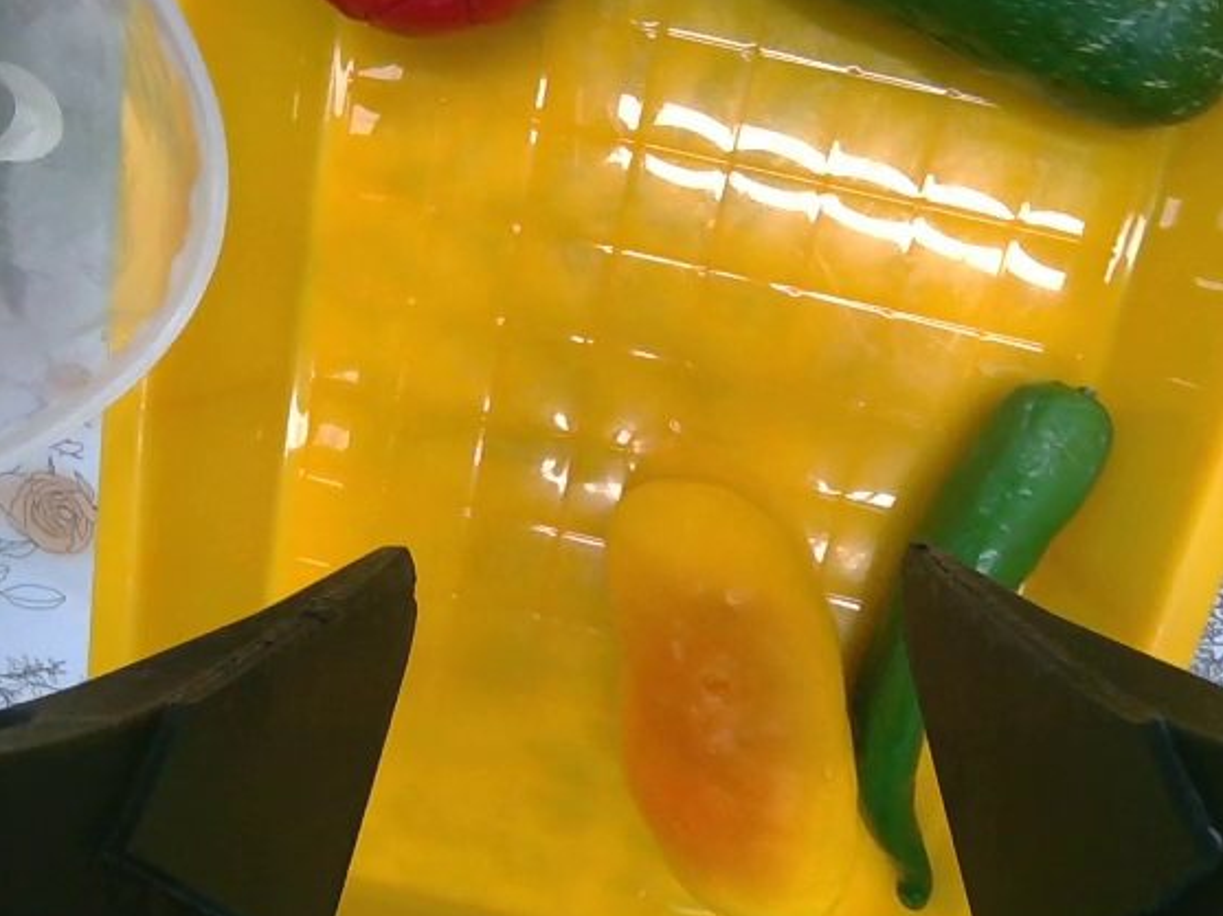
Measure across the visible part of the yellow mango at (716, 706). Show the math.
True size ≈ 5.3 cm
Endpoints: (624, 715), (843, 695)
Size in pixels = √((843 − 624)² + (715 − 695)²) = 220 px
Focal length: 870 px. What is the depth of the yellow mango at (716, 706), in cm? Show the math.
Depth = focal length × true size / size in pixels = 870 × 5.3 / 220 = 21.0 cm
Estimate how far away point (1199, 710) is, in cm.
7.9
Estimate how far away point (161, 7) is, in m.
0.17
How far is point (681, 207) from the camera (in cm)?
22.9
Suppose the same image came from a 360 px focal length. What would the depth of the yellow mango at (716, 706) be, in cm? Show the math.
Depth = focal length × true size / size in pixels = 360 × 5.3 / 220 = 8.7 cm
